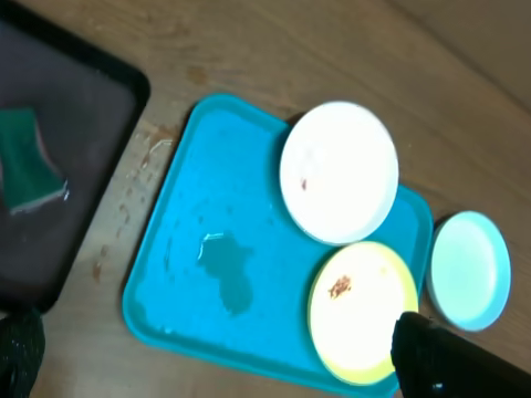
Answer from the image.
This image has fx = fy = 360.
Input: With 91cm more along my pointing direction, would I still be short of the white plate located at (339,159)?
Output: No
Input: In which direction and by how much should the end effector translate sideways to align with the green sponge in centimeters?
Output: 17.4cm left
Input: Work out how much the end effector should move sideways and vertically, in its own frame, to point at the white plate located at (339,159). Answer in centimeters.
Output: 16.5cm right, 9.4cm down
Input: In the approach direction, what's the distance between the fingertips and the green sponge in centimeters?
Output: 23.9cm
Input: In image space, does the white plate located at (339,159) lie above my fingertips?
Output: Yes
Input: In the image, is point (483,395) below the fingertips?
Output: Yes
